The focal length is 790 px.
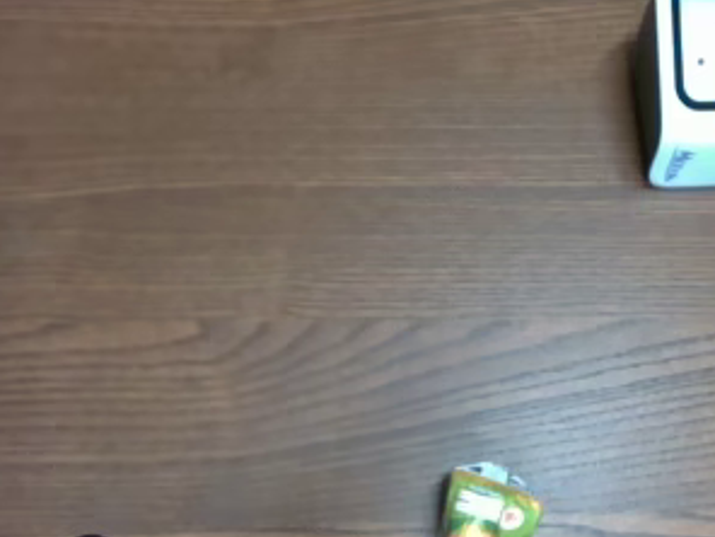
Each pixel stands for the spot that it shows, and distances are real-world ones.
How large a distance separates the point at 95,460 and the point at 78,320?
0.085m

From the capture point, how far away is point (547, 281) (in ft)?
1.604

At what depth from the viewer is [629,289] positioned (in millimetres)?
482

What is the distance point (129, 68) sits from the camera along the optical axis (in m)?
0.564

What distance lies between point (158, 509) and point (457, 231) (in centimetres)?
23.9

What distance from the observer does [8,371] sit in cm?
49.9

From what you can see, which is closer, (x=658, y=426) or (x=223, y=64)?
(x=658, y=426)

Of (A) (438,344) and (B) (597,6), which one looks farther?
(B) (597,6)

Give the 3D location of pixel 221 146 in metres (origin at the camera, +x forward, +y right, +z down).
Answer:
(0.539, -0.084, -0.078)

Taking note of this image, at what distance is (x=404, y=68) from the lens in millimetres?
550

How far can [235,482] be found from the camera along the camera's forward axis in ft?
1.524

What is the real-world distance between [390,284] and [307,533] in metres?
0.155

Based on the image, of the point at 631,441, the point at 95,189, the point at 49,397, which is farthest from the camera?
the point at 95,189

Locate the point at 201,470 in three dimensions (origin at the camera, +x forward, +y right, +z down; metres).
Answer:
(0.469, -0.086, 0.115)

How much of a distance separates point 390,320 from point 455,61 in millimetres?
191

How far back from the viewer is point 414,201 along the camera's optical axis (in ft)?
1.690

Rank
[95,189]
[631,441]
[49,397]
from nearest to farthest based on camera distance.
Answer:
[631,441]
[49,397]
[95,189]

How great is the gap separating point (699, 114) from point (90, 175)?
38.1cm

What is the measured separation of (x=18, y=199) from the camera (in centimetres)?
53.7

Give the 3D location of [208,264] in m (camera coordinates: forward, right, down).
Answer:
(0.512, -0.087, -0.002)

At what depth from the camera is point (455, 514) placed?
40.6 centimetres

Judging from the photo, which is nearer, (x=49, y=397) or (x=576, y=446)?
(x=576, y=446)

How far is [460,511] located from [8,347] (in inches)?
11.10
